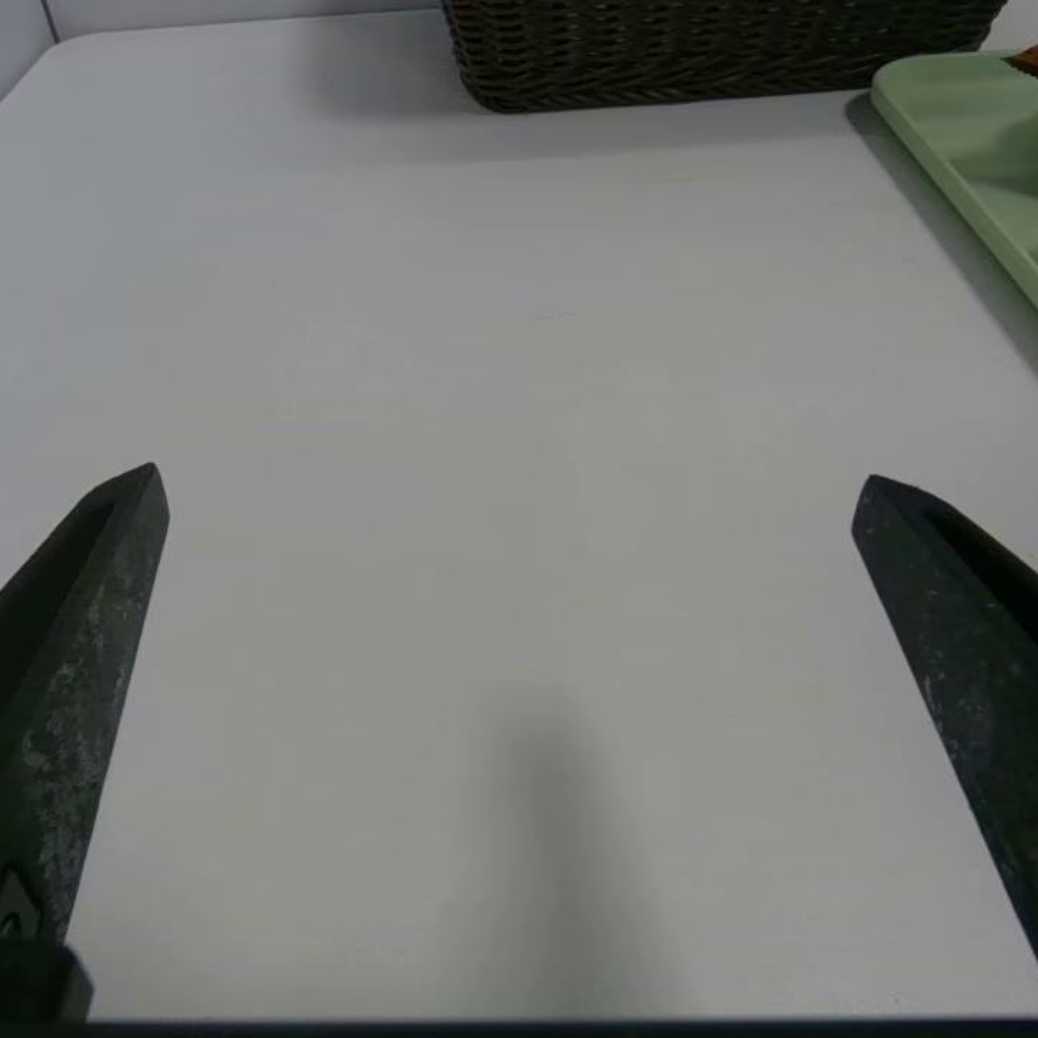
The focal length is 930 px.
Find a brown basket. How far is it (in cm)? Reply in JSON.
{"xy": [548, 52], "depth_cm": 40.1}
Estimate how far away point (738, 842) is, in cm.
17.6
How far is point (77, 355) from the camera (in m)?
0.312
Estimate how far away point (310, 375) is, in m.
0.292
